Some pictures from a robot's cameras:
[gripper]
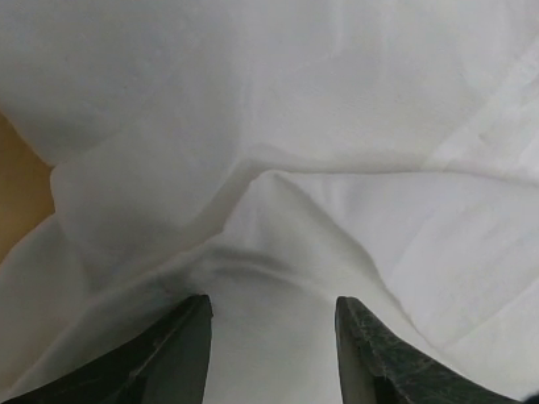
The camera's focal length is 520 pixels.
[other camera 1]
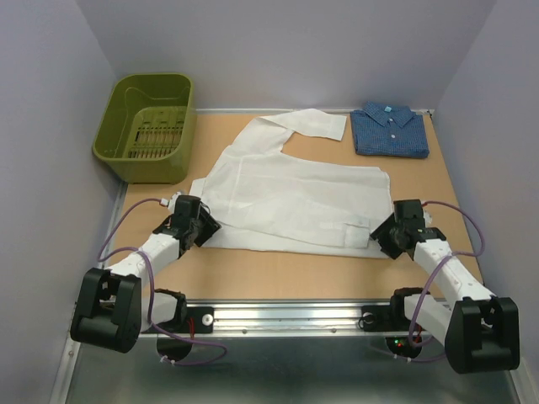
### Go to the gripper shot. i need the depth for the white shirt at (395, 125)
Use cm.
about 14.9 cm

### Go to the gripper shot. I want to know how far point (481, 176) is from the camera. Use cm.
about 16.8 cm

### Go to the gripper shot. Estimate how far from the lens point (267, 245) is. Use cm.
about 14.2 cm

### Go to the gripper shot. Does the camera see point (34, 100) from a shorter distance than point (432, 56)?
yes

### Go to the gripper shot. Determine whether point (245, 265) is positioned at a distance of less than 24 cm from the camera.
yes

